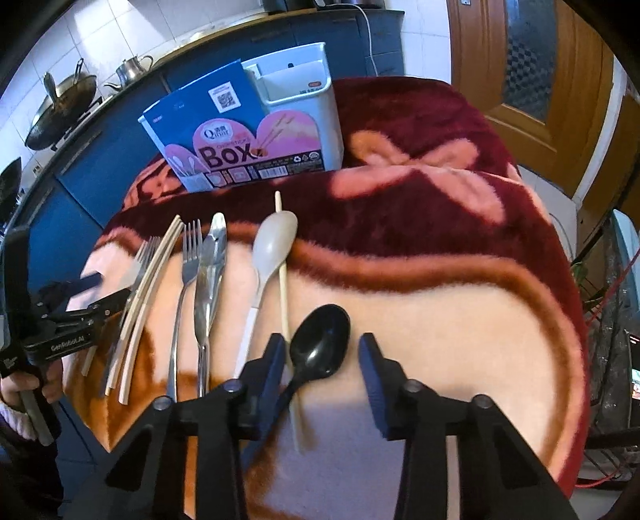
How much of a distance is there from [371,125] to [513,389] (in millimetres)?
278

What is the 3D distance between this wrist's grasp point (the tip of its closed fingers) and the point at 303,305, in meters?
0.03

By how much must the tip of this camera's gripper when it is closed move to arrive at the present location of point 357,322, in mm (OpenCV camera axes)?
(19, -12, 2)

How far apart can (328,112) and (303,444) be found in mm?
226

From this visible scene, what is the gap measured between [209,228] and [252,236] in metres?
0.05

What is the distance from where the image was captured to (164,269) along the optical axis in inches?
7.48

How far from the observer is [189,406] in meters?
0.07

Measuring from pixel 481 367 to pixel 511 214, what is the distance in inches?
4.72

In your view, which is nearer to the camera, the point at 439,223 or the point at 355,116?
the point at 439,223

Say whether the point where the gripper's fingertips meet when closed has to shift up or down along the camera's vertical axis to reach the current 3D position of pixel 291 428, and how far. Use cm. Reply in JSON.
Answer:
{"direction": "down", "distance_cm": 4.1}

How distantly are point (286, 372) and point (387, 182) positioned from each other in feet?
0.51

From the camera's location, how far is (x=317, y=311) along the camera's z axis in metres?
0.13

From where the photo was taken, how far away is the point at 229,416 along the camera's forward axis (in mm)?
63

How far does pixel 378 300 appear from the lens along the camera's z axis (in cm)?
13.5

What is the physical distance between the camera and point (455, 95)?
255 mm

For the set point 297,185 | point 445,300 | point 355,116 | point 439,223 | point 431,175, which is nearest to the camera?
point 445,300

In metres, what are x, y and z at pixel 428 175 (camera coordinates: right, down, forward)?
(0.088, -0.083, 0.174)

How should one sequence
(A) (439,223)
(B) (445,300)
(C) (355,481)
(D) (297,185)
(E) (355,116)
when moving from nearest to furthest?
1. (C) (355,481)
2. (B) (445,300)
3. (A) (439,223)
4. (D) (297,185)
5. (E) (355,116)

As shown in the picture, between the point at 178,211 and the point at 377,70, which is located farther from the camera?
the point at 377,70

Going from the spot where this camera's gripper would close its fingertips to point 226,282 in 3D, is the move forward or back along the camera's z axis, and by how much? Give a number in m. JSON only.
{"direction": "forward", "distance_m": 0.036}

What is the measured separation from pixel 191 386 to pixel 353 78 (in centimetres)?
52.8

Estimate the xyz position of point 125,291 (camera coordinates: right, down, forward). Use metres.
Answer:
(-0.191, 0.014, 0.183)

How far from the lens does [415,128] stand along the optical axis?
0.724ft

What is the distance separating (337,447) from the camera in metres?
0.10

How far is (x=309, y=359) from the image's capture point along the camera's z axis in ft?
0.38

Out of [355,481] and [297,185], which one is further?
[297,185]

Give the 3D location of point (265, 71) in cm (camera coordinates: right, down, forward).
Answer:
(-5.2, -19.6, 16.7)
